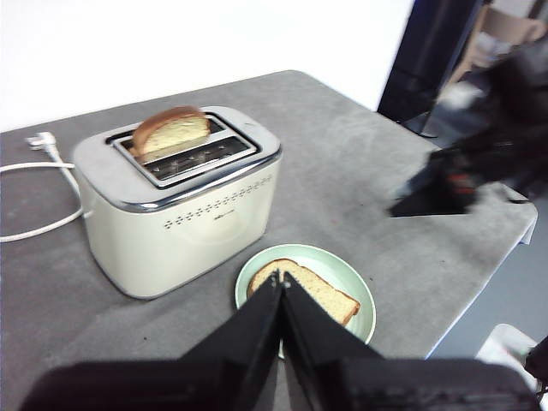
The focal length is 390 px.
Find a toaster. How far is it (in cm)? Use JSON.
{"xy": [172, 214], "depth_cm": 42.7}
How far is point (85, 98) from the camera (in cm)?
82.5
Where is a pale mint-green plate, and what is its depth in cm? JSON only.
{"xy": [324, 263], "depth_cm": 60.9}
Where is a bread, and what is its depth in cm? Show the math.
Pixel: (175, 126)
Edge pixels: (132, 139), (205, 117)
Apparent span = sqrt((205 - 132)^2 + (139 - 117)^2) = 76 px
Physical span ≈ 9.4 cm
Depth = focal length * physical span / apparent span = 390 * 9.4 / 76 = 48.2 cm
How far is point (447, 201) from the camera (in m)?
0.408
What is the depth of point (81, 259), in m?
0.552
